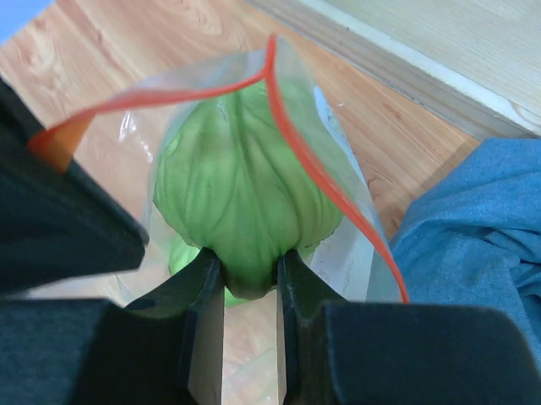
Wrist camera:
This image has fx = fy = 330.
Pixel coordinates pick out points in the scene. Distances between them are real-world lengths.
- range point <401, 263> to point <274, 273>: 6.0 inches
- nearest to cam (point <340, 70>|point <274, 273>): Point <274, 273>
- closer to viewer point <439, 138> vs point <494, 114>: Point <494, 114>
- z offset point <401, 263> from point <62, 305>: 8.0 inches
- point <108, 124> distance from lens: 16.3 inches
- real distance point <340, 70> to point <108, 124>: 11.6 inches
